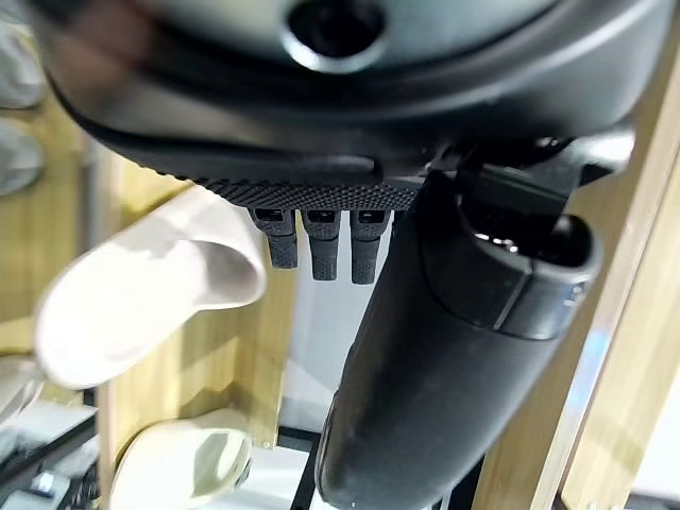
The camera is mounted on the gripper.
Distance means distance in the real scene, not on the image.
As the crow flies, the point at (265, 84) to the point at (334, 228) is 10 cm.
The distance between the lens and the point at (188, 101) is 5 cm.
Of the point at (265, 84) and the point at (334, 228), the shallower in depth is the point at (265, 84).
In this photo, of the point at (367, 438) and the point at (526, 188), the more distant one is the point at (367, 438).
